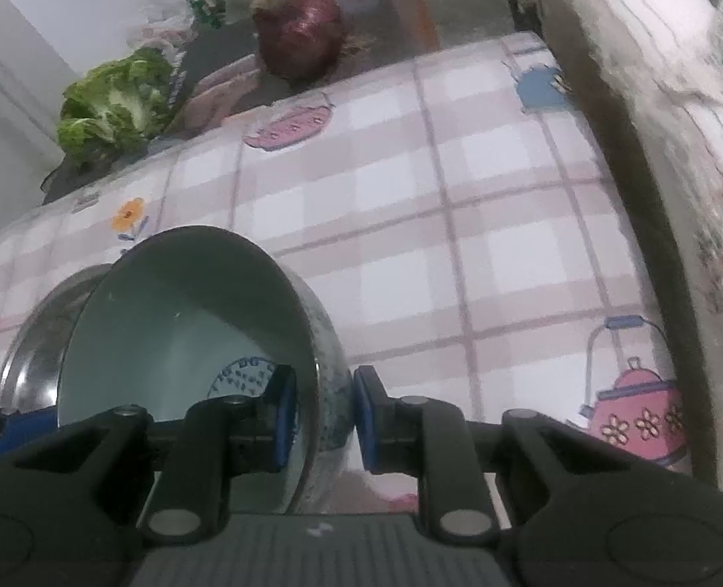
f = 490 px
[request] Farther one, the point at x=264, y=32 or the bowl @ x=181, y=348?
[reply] the point at x=264, y=32
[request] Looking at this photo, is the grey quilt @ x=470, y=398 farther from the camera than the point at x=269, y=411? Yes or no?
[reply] no grey quilt visible
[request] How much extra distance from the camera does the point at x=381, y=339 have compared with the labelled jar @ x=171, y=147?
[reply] no labelled jar in view
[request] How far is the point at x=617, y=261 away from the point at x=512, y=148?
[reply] 0.098 meters
